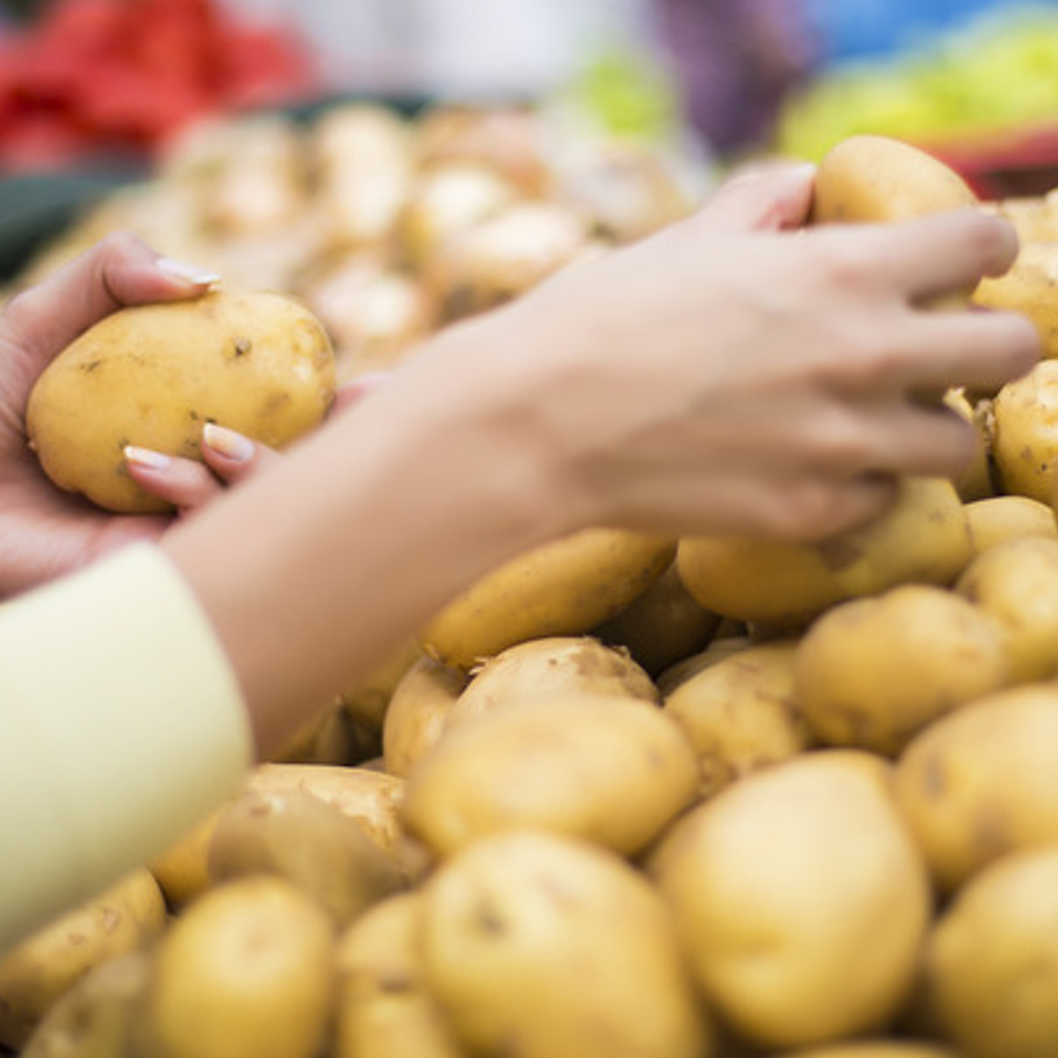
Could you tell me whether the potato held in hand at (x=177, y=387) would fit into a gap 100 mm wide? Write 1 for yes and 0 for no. 1
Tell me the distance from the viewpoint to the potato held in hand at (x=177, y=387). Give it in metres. 0.573 m
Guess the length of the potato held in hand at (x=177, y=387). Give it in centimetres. 9.8 cm
